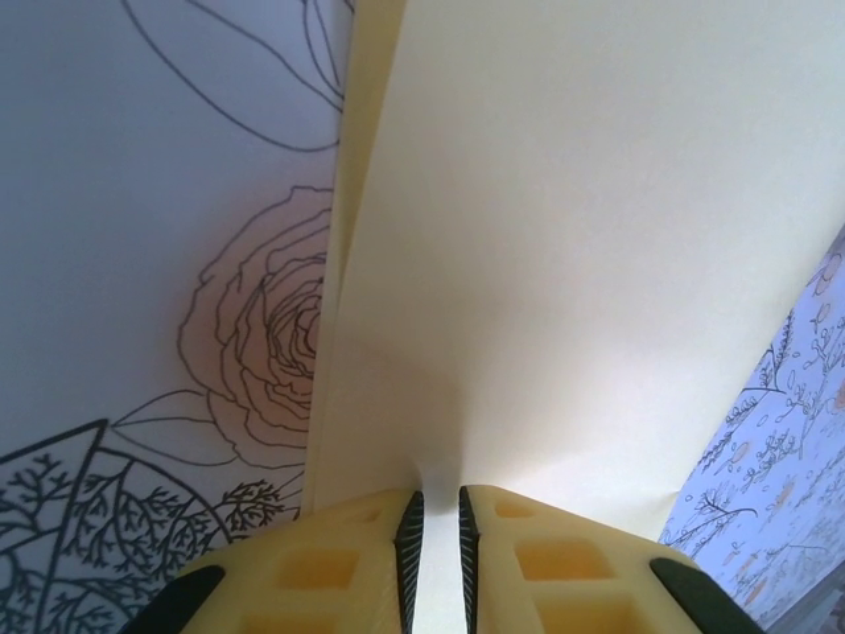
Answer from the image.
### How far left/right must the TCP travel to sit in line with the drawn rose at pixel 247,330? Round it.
My estimate is 2 centimeters left.

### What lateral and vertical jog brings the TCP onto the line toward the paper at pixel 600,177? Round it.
Needs 2 centimeters right and 6 centimeters up to point at the paper at pixel 600,177.

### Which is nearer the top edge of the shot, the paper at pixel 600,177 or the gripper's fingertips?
The paper at pixel 600,177 is nearer the top of the shot than the gripper's fingertips.

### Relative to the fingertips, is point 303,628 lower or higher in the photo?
Point 303,628 is lower in the photo.

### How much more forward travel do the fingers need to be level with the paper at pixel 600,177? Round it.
1 centimeter forward.

